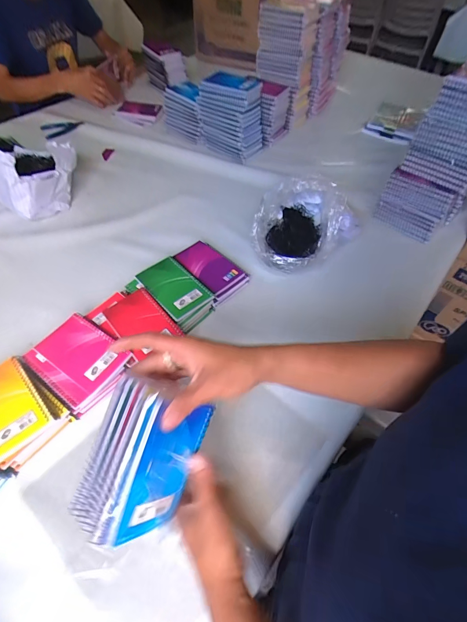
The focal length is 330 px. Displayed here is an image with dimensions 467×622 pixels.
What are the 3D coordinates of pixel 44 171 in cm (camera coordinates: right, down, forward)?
(-39.4, -29.0, 68.9)

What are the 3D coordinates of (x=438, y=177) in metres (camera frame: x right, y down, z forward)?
(0.398, -0.259, 0.640)

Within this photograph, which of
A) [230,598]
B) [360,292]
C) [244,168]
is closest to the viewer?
[230,598]

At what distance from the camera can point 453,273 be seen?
2.544ft

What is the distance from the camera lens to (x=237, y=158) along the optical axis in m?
0.88

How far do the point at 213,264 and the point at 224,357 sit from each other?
1.073ft

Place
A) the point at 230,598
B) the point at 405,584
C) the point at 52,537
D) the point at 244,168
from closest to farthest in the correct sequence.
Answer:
the point at 405,584 → the point at 230,598 → the point at 52,537 → the point at 244,168

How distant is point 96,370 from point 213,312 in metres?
0.22

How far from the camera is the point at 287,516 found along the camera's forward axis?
421 mm

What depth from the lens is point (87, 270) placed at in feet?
2.13

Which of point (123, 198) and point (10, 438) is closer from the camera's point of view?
point (10, 438)

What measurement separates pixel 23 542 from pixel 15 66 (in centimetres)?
143.6

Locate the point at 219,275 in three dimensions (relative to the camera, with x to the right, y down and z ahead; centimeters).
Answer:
(-2.6, -6.6, 60.9)

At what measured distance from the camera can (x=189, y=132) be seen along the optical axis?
920 millimetres

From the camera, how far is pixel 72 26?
3.812 feet

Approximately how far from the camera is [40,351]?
1.638 ft

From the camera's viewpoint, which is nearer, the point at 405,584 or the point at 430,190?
the point at 405,584

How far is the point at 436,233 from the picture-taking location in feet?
2.29

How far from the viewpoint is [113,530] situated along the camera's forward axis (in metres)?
0.29

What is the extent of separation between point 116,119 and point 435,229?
95.3cm

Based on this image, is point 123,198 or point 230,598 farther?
point 123,198

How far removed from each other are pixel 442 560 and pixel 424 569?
0.42 inches

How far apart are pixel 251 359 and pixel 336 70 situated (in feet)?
3.79
